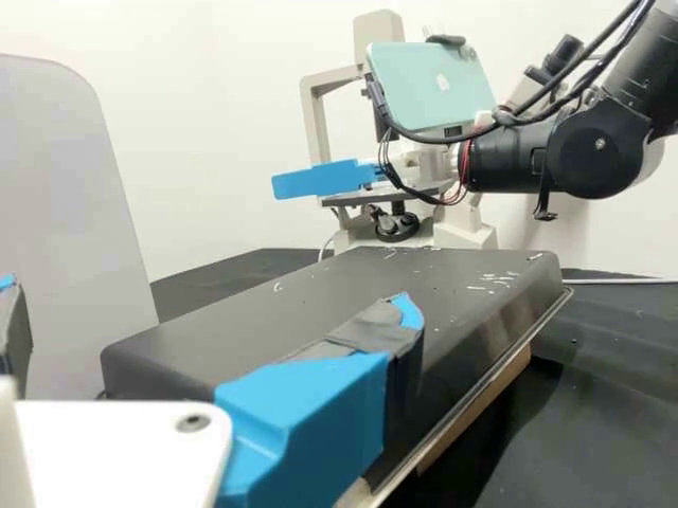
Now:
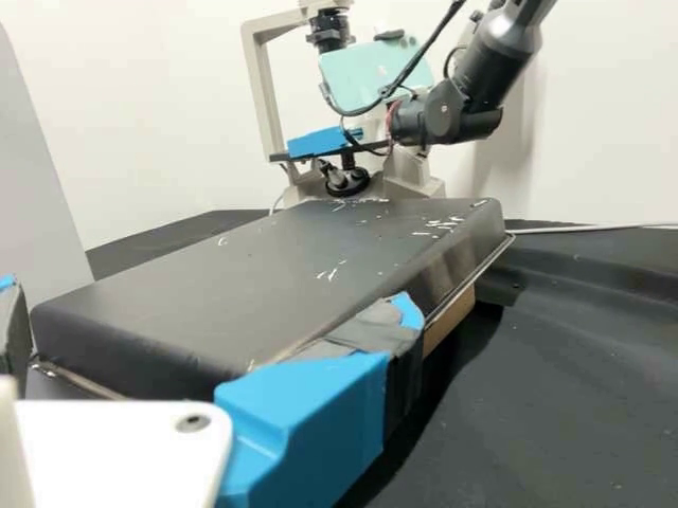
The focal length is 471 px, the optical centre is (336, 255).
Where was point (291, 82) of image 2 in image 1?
[344, 129]
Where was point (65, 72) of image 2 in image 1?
[136, 120]
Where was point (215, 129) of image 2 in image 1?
[269, 172]
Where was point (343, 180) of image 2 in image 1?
[393, 225]
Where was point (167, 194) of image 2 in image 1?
[221, 232]
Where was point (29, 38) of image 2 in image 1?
[106, 90]
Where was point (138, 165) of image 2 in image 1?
[196, 205]
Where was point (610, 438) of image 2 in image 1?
out of view
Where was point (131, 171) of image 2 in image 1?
[190, 211]
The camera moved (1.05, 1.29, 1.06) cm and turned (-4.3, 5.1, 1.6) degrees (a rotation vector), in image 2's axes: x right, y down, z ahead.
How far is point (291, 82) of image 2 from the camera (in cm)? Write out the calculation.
Match in image 1: (344, 129)
Lens distortion: small
Corrected for the turn = (344, 129) rotated by (4.3, -5.1, -1.6) degrees = (298, 90)
Parallax in y = 90 - 82 = 8 px, too small to triangulate
Depth by eye ≈ 102.1 cm
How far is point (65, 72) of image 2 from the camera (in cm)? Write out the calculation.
Match in image 1: (136, 120)
Lens distortion: small
Corrected for the turn = (136, 120) rotated by (4.3, -5.1, -1.6) degrees = (74, 81)
Parallax in x = 74 - 65 = 9 px, too small to triangulate
Depth by eye ≈ 101.8 cm
